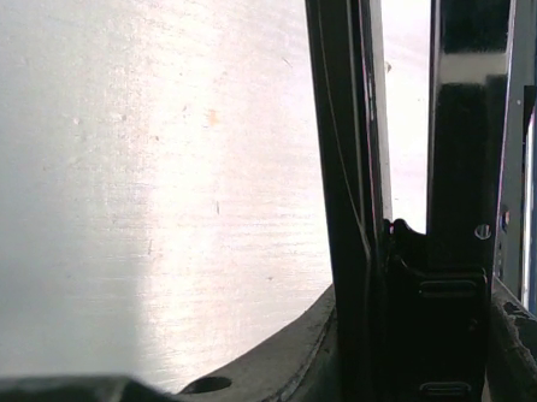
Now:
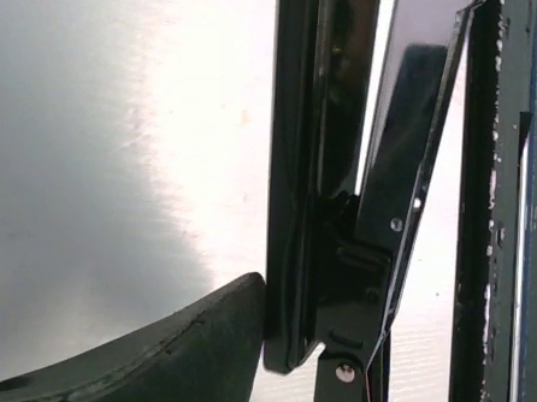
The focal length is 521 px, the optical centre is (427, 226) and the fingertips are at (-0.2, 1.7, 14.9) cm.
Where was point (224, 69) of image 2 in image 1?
[185, 64]
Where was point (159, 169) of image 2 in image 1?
[113, 184]
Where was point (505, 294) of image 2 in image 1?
[511, 280]
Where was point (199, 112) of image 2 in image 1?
[157, 116]
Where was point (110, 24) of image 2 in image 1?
[41, 22]
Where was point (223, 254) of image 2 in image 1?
[197, 271]
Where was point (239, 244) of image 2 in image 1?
[215, 259]
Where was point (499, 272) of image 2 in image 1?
[504, 258]
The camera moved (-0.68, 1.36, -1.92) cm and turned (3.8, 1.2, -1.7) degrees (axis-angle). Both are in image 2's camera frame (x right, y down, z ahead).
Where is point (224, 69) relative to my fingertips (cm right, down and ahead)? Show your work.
Match in image 1: (185, 64)
Lens distortion: small
Without the rotation = (185, 64) rotated by (-3.8, -1.2, 1.7) degrees = (181, 93)
Shift in x = 181 - 224 = -43 px
Pixels from centre = 181 - 427 = -246 px
Depth = (focal length * move right - pixels from centre * move ahead) / shift = (521 * (-0.68) - (-246) * (-1.92)) / (-43) = (-354.28 - 472.32) / (-43) = -826.6 / (-43) = 19.2 cm
Right of the camera = (x - centre x) * depth / focal length = (224 - 427) * 19.2 / 521 = -7.5 cm
Down from the camera = (y - centre y) * depth / focal length = (69 - 226) * 19.2 / 521 = -5.8 cm
From the fingertips = (right, down, depth) - fingertips = (-7.5, -5.8, 19.2) - (-0.2, 1.7, 14.9) = (-7.3, -7.5, 4.3) cm
Would closing now pinch that exact spot? no
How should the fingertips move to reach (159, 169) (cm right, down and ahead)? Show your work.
Match in image 1: (113, 184)
Lens distortion: small
Without the rotation = (113, 184) rotated by (-3.8, -1.2, 1.7) degrees = (100, 209)
Shift in x = 100 - 159 = -59 px
Pixels from centre = 100 - 427 = -327 px
Depth = (focal length * move right - pixels from centre * move ahead) / shift = (521 * (-0.68) - (-327) * (-1.92)) / (-59) = (-354.28 - 627.84) / (-59) = -982.12 / (-59) = 16.6 cm
Right of the camera = (x - centre x) * depth / focal length = (159 - 427) * 16.6 / 521 = -8.5 cm
Down from the camera = (y - centre y) * depth / focal length = (169 - 226) * 16.6 / 521 = -1.8 cm
From the fingertips = (right, down, depth) - fingertips = (-8.5, -1.8, 16.6) - (-0.2, 1.7, 14.9) = (-8.3, -3.5, 1.7) cm
Would closing now pinch that exact spot? no
